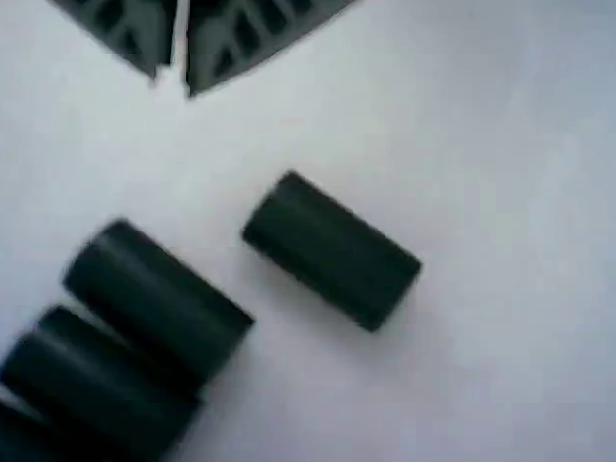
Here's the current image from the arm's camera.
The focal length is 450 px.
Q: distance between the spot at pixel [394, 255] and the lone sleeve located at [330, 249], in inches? The direct distance between the spot at pixel [394, 255] and the lone sleeve located at [330, 249] works out to 1.1 in.
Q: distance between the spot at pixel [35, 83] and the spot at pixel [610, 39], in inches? The direct distance between the spot at pixel [35, 83] and the spot at pixel [610, 39] works out to 10.8 in.
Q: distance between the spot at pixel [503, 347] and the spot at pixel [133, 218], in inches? The direct distance between the spot at pixel [503, 347] and the spot at pixel [133, 218] works out to 8.1 in.
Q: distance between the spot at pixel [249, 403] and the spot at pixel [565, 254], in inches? The direct distance between the spot at pixel [249, 403] and the spot at pixel [565, 254] works out to 7.3 in.
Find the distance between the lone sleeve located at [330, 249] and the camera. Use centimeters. The lone sleeve located at [330, 249] sits 18.9 cm from the camera.
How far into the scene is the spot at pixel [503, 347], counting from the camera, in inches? Seen from the camera, the spot at pixel [503, 347] lies at a depth of 9.8 in.
